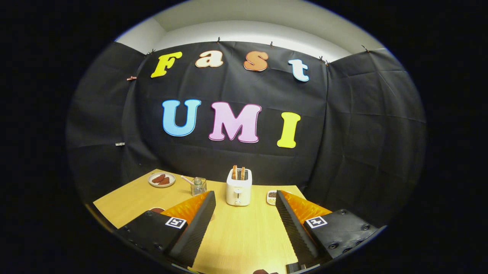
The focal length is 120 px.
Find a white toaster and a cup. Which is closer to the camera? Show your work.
White toaster: pixel (238, 185), depth ≈ 53.2 cm
Cup: pixel (199, 187), depth ≈ 59.5 cm
Depths: 53.2 < 59.5
Closer to the camera: white toaster
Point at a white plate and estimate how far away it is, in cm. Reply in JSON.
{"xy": [156, 174], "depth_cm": 72.3}
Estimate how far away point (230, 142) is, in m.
0.868
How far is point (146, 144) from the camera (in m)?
0.849
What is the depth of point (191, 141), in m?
0.853
